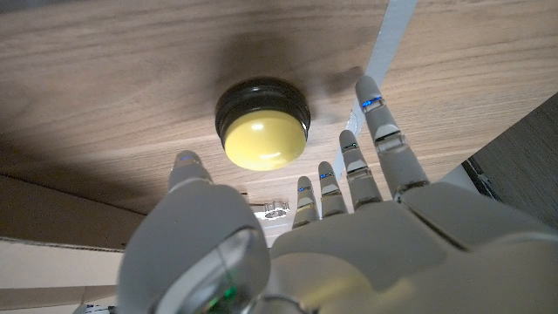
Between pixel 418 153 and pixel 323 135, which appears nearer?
pixel 323 135

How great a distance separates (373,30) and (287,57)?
0.199ft

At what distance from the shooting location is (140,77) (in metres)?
0.138

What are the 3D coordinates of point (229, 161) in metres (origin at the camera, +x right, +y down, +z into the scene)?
(-0.062, -0.006, 0.238)

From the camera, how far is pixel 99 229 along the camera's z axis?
240 mm

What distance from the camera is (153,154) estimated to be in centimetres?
20.9

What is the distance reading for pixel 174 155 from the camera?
0.215 meters

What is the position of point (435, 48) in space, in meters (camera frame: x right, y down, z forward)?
(0.119, -0.083, 0.148)

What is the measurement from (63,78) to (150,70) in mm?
58

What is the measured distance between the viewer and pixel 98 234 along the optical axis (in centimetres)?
23.3

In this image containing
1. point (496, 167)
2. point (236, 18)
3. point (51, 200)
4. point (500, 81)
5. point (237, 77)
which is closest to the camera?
point (236, 18)

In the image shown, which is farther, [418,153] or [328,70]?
[418,153]

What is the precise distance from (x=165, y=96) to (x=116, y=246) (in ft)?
0.647

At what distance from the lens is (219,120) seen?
0.161 metres

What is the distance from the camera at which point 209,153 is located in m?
0.218

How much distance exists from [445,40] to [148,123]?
0.248m

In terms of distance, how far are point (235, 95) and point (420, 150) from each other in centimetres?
26.4

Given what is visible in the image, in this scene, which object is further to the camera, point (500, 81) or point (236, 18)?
point (500, 81)

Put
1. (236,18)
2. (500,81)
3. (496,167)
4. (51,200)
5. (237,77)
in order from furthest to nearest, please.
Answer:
1. (496,167)
2. (51,200)
3. (500,81)
4. (237,77)
5. (236,18)

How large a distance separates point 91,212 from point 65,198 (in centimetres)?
3.0

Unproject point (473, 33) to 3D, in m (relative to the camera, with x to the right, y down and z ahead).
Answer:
(0.143, -0.090, 0.142)

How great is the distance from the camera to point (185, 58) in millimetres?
132

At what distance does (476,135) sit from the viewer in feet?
0.850
